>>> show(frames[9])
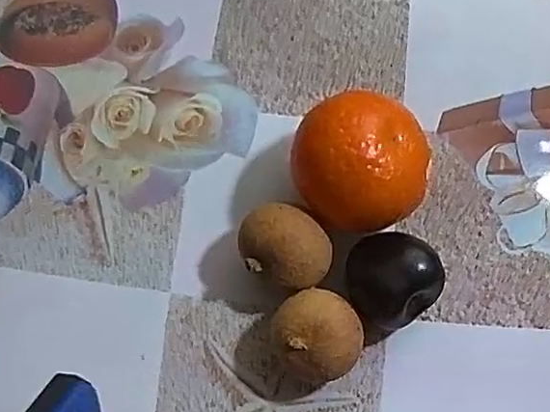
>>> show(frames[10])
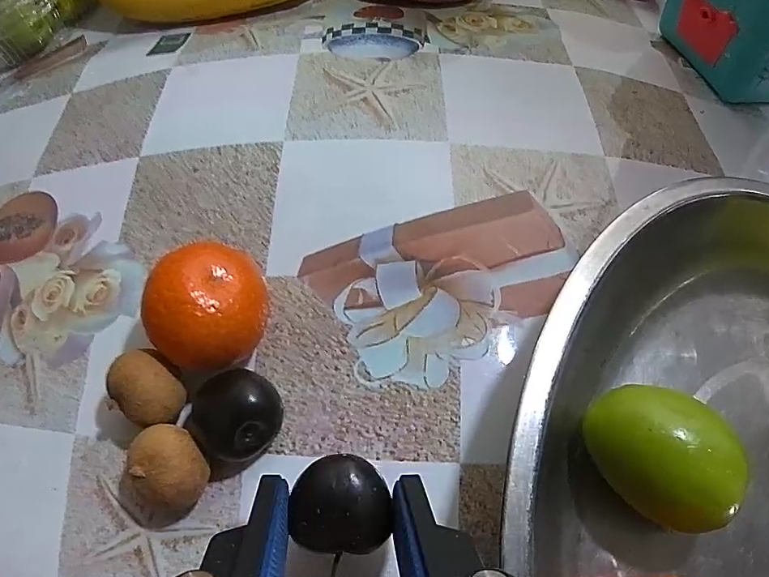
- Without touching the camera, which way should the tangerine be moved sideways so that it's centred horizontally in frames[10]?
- right
